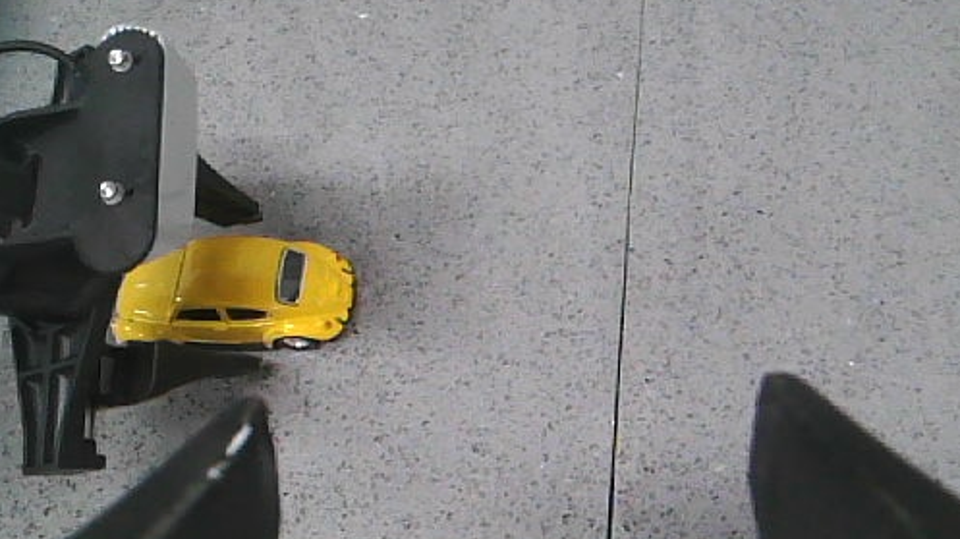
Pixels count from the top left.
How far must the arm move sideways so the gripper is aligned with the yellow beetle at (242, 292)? 0.116 m to the left
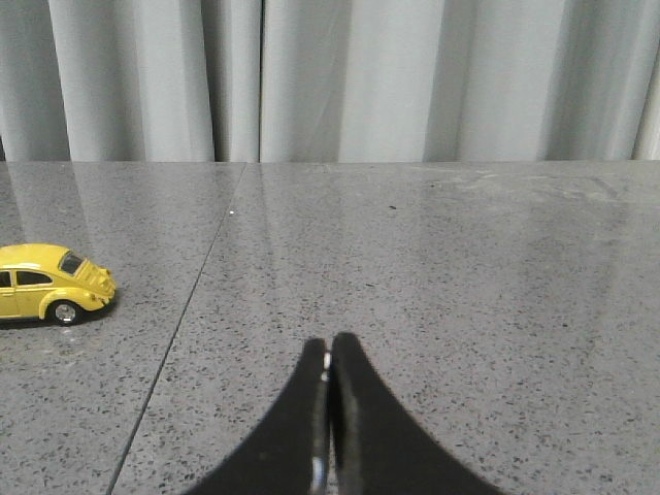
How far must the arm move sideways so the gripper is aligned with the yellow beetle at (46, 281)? 0.170 m to the left
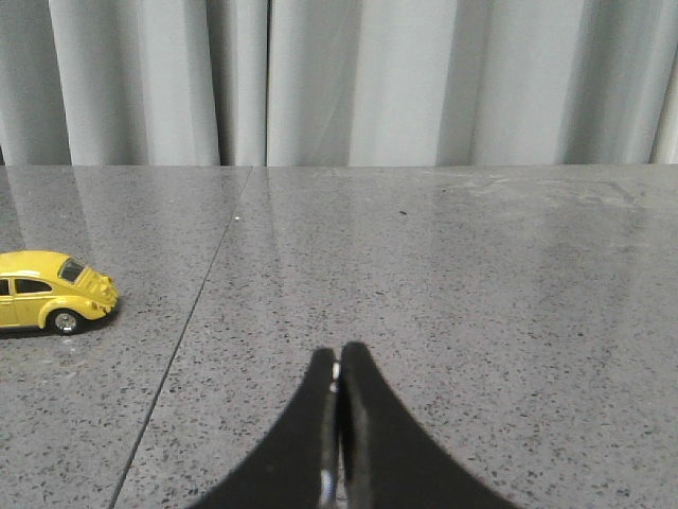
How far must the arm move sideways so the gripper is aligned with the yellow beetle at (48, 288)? 0.170 m to the left
